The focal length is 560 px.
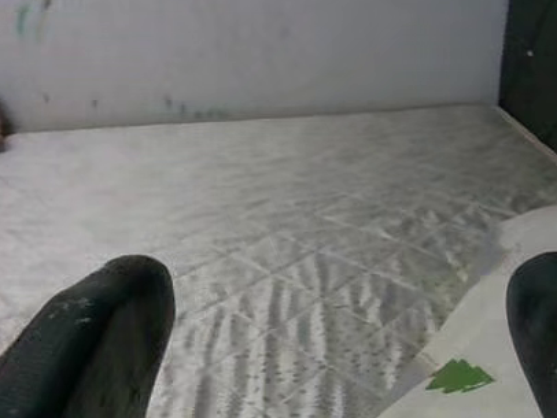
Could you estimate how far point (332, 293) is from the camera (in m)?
0.73

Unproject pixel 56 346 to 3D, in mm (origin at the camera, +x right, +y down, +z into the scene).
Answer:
(-27, 17, 68)

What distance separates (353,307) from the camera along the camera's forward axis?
70.6cm

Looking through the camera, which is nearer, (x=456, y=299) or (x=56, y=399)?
(x=56, y=399)

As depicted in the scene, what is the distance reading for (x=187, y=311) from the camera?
725mm

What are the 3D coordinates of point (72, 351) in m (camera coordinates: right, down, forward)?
(-0.025, 0.017, 0.068)

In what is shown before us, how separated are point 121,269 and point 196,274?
2.363 ft

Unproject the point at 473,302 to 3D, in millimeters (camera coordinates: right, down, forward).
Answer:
(173, 83, 487)

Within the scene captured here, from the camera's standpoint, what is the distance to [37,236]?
947mm

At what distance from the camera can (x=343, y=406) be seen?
0.56 metres

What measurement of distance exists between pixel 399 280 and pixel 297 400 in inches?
10.00

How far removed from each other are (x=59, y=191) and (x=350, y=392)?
757 millimetres

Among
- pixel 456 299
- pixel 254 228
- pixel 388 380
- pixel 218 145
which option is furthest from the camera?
pixel 218 145

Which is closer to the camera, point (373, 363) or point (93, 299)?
point (93, 299)

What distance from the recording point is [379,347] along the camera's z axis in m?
0.64

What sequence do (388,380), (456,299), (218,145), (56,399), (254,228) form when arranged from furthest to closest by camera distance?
(218,145), (254,228), (456,299), (388,380), (56,399)

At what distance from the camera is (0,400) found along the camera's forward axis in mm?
61

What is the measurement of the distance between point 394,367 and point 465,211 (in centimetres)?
38.9

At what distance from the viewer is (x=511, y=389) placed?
0.37 meters

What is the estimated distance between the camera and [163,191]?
1.07 m

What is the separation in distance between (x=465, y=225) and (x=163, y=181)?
0.57 metres

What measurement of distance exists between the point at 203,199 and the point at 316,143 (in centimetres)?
32.3

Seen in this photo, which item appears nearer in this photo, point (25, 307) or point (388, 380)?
point (388, 380)
